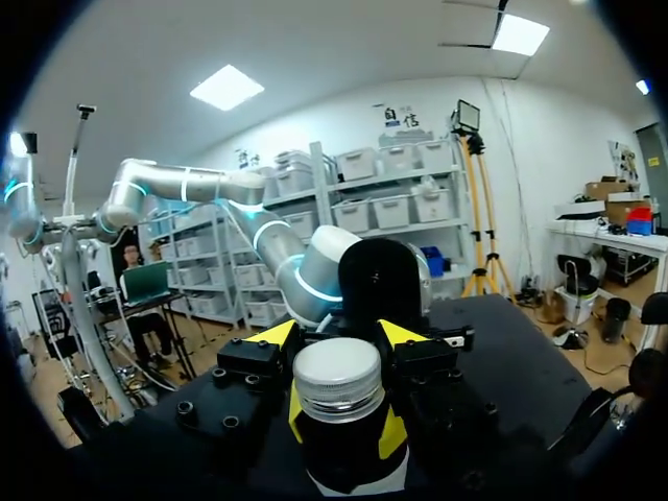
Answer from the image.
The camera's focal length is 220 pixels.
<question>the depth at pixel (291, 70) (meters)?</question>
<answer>1.51 m</answer>
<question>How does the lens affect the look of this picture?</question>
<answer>Strong fisheye distortion with dark corners</answer>
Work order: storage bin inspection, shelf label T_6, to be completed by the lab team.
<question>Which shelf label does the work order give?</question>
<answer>The work order gives shelf label T_6.</answer>
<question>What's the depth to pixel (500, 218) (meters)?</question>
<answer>1.71 m</answer>
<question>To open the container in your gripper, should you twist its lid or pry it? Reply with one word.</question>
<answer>Twist</answer>
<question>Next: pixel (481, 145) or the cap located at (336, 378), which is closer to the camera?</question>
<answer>the cap located at (336, 378)</answer>
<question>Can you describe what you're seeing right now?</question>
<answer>My black and yellow gripper is holding a dark container with a pale ridged lid over a dark table, with a pale robot arm, shelves of bins and a person seated at a laptop in the background.</answer>
